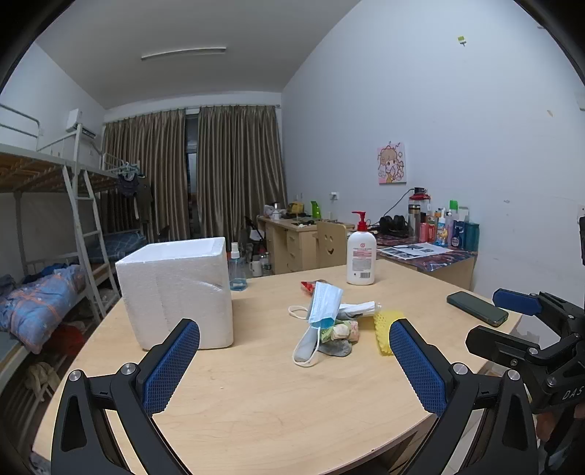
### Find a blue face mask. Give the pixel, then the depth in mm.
x=324, y=303, 349 mm

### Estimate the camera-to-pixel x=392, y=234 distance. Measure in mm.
around 1305 mm

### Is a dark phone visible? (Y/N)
Y

